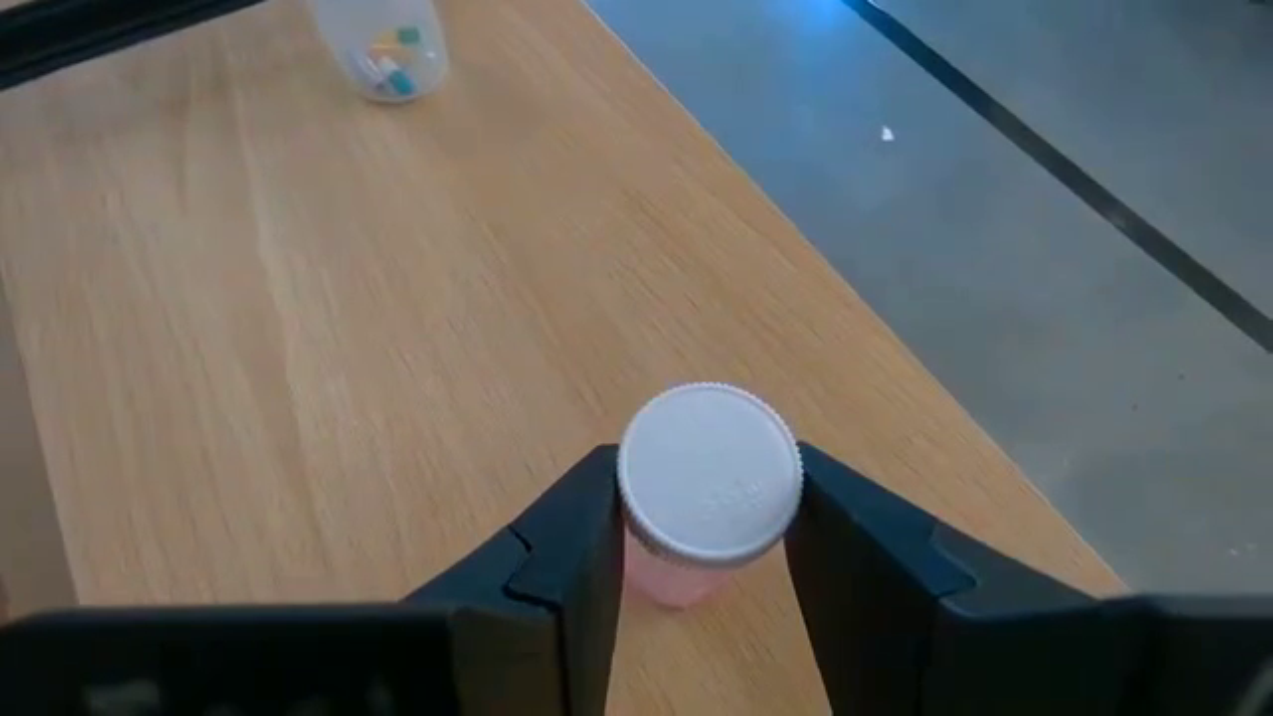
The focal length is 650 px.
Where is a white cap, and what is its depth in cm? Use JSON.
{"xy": [709, 454], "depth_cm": 9.0}
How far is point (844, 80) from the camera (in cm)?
152.7
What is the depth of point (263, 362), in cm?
16.1
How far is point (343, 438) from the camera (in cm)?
15.3
